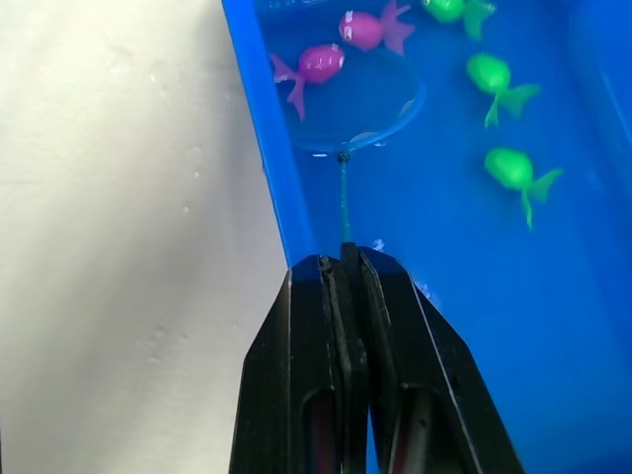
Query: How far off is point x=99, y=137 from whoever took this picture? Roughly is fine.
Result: 0.20 m, roughly.
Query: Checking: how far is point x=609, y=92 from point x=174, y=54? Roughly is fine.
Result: Around 0.23 m, point to point.
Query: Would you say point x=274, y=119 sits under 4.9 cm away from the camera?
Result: No
